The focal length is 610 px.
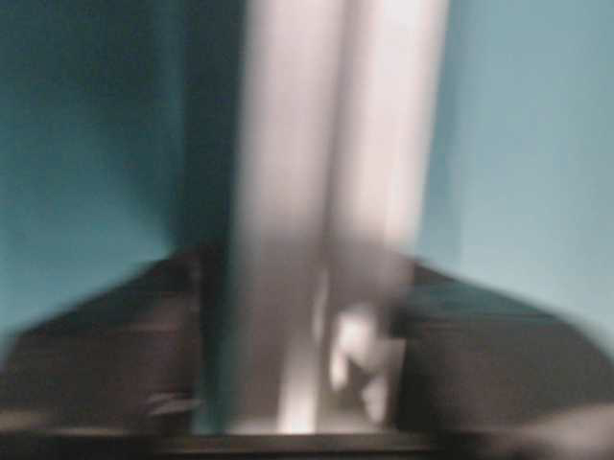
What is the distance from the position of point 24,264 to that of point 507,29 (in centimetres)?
12.8

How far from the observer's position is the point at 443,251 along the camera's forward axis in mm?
162

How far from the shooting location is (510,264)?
160 millimetres

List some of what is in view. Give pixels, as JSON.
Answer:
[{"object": "rail", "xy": [326, 192]}]

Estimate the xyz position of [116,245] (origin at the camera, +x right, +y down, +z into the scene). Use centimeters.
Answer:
(-4.3, 0.5, 14.8)

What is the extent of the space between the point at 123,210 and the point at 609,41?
0.408 ft

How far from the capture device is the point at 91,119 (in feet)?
0.453

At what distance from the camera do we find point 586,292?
16.4cm

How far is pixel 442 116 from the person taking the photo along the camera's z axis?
0.490ft

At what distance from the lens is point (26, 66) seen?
0.134m

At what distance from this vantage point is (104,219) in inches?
5.66

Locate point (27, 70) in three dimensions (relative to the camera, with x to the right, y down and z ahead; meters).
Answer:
(-0.059, -0.035, 0.135)

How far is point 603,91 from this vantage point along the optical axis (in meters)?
0.151

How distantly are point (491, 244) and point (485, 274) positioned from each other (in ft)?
0.034

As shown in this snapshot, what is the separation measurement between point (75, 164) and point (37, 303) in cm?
4.0
